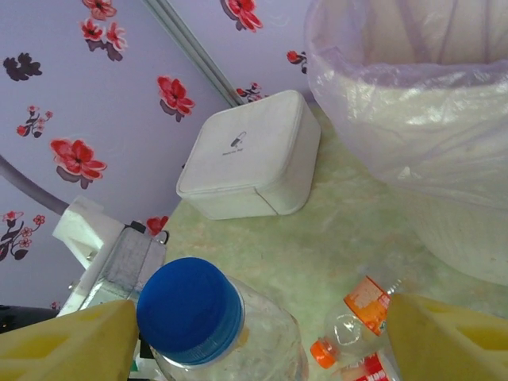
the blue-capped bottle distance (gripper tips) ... 1.6 cm
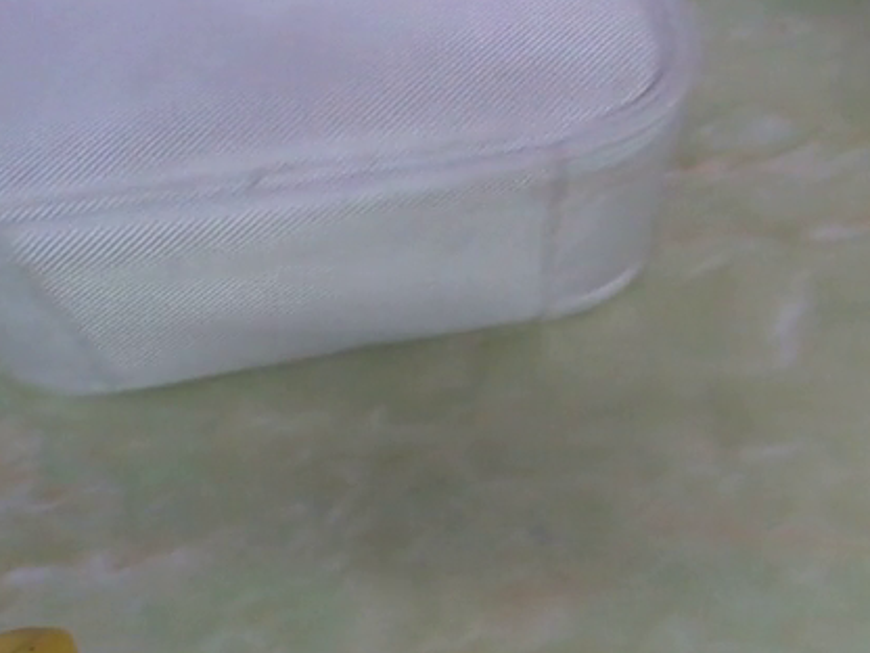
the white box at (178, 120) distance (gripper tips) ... 19.0 cm
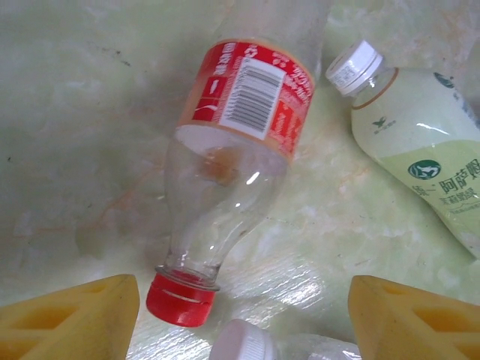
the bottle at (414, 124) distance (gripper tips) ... 13.7 cm
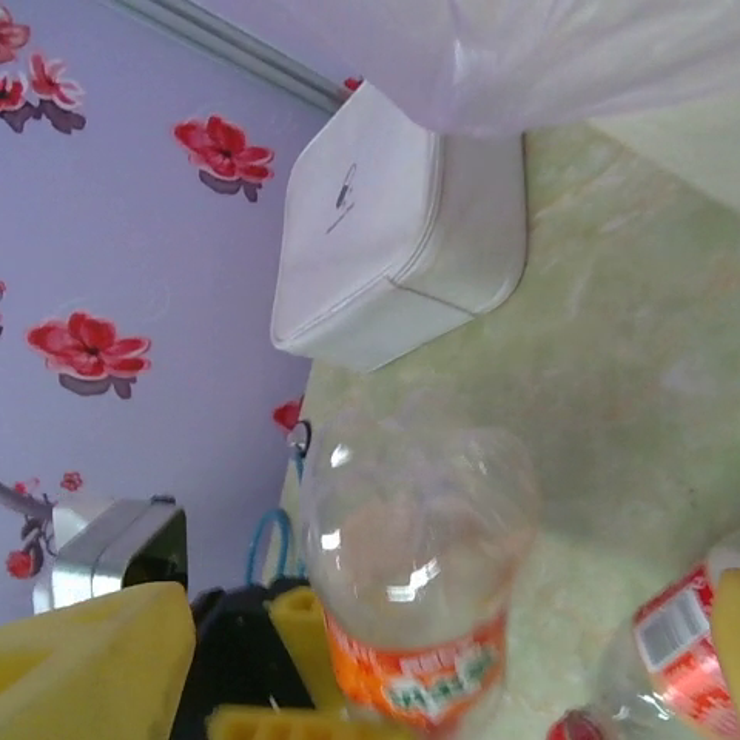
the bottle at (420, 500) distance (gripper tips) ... 6.9 cm
